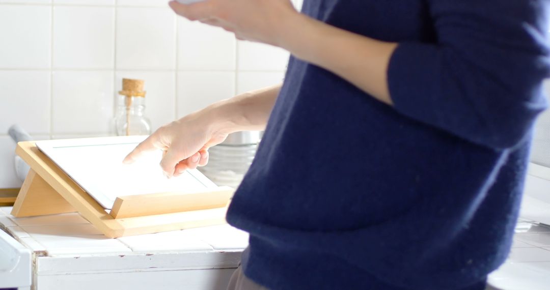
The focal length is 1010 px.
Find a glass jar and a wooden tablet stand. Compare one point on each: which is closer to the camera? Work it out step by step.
Glass jar: at (131, 110), depth ≈ 166.0 cm
Wooden tablet stand: at (124, 211), depth ≈ 127.3 cm
Comparison: 127.3 < 166.0
Answer: wooden tablet stand
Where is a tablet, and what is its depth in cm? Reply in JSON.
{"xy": [112, 171], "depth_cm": 136.9}
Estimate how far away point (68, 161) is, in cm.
134.3
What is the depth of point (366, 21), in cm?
96.0
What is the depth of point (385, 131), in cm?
95.3
